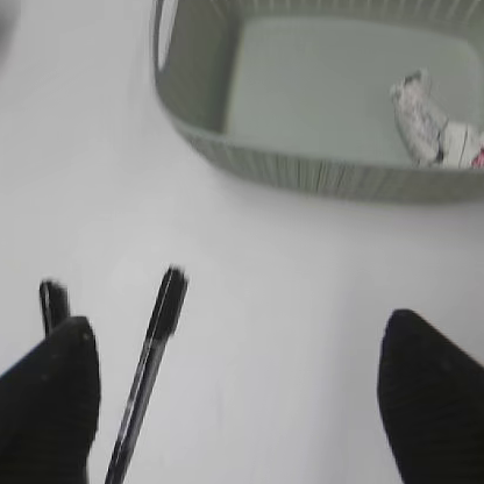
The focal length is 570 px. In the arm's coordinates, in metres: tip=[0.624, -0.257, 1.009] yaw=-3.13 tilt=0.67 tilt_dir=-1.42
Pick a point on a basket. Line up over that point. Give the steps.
Basket: at (276, 75)
Going straight down, the gripper lands at: (275, 372)
Offset right in the image: about 0.005 m
Offset up in the image: about 0.186 m
Image right, in the arm's axes = (cos(yaw), sin(yaw)) = (cos(-3.13), sin(-3.13)) = (-1.000, -0.012)
Image up, in the arm's axes = (-sin(yaw), cos(yaw)) = (0.012, -1.000)
Move = offset right * image right + offset up * image up = 0.005 * (-1.000, -0.012) + 0.186 * (0.012, -1.000) = (-0.003, -0.186) m
Target = tip + move = (0.624, -0.257) + (-0.003, -0.186) = (0.621, -0.443) m
Length of the move = sqrt((-0.003)^2 + (-0.186)^2) = 0.186 m
Already lined up (within 0.02 m)? 0.186 >= 0.02, so no
